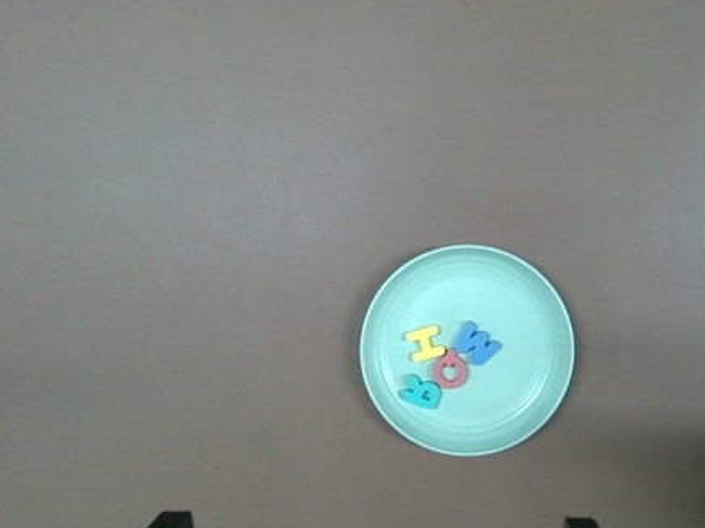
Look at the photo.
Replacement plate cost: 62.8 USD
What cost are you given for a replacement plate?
62.8 USD

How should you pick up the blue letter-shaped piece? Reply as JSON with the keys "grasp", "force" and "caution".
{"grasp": "pinch it across opposite edges from above", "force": "gentle", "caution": "avoid knocking the neighbouring pieces or pressing on the plate"}

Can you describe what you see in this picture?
A round, pale green plate holding four colourful letter-shaped pieces sits on a plain brownish-grey surface.

Distance of the spot at pixel (235, 58) from camera < 920 mm?
yes

camera to the mint green plate seen at (537, 389) distance pls
576 mm

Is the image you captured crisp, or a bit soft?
A bit soft and grainy

